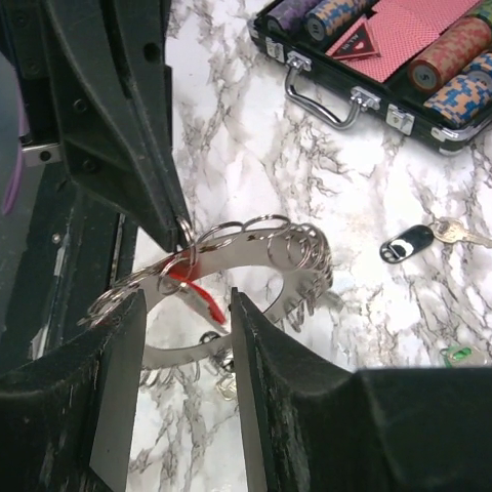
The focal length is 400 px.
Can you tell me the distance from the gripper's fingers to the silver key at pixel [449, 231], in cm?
About 30.3 centimeters straight-line.
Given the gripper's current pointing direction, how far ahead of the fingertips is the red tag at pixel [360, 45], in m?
It's 0.375 meters.
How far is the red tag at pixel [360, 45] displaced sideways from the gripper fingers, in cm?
Close to 18.2 centimeters to the right.
